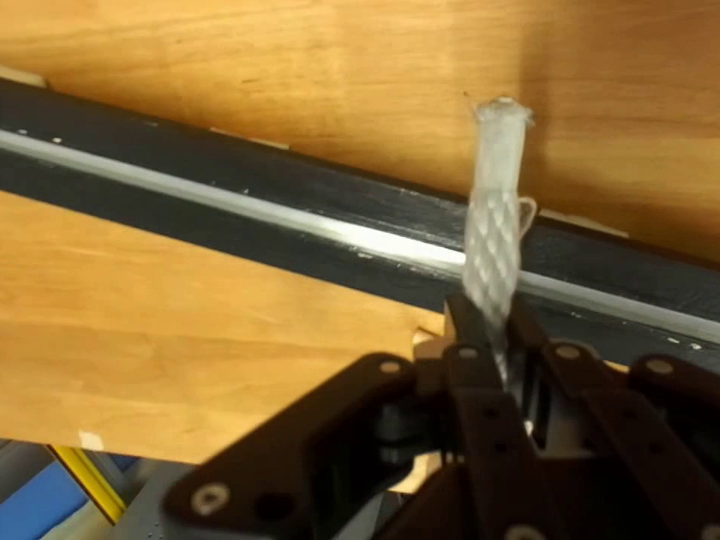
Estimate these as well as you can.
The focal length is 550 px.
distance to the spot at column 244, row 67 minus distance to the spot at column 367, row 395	0.227m
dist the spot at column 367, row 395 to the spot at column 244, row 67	0.280m
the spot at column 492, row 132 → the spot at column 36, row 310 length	0.452m
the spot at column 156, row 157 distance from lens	0.311m
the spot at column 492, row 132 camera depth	0.164m
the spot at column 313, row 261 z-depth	0.315m
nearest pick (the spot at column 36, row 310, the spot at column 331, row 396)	The spot at column 331, row 396
